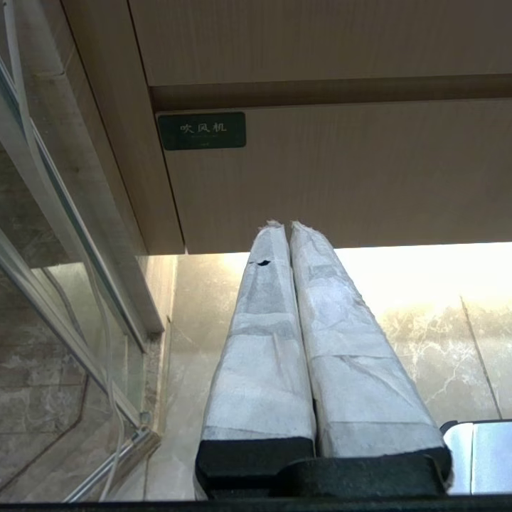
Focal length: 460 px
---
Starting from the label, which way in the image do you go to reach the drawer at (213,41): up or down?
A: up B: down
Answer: A
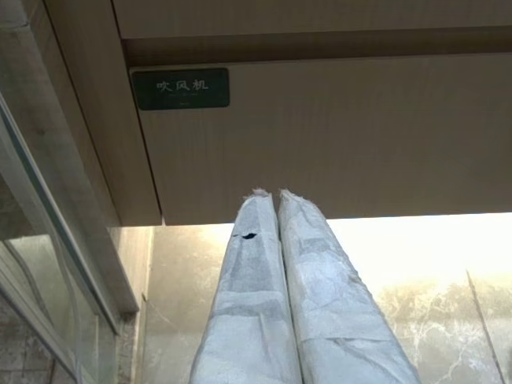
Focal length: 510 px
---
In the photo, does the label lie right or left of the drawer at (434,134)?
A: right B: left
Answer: B
